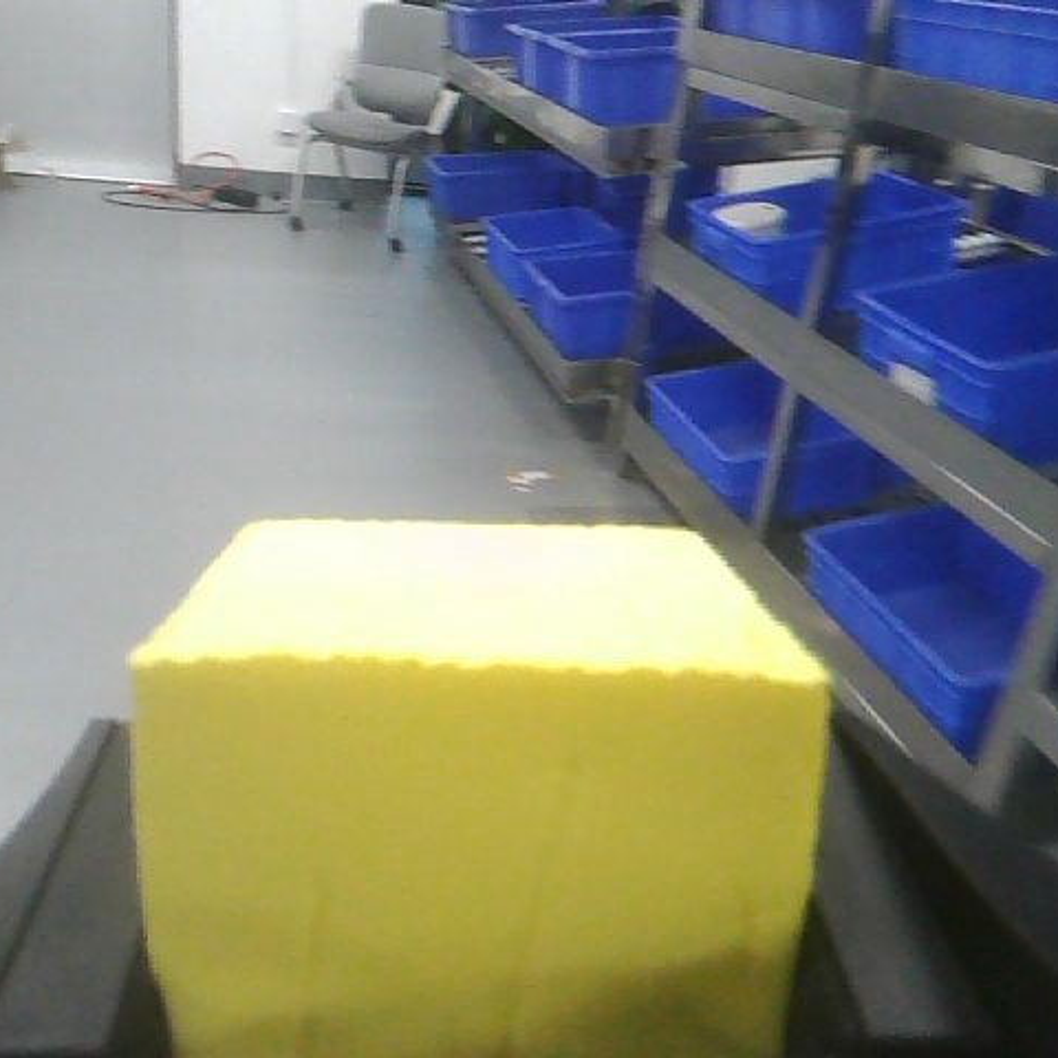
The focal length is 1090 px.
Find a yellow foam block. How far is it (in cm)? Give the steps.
Position in the image: (486, 794)
Endpoints: (133, 787), (821, 787)
Apparent size = 821 - 133 = 688 px
True size ≈ 5.0 cm
Distance from the camera = focal length · true size / apparent size = 1090 · 5.0 / 688 = 7.9 cm
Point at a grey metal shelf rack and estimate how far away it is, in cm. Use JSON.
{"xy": [821, 285], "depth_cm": 169.8}
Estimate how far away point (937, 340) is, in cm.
143.7
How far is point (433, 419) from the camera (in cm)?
259.2
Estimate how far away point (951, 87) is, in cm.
136.4
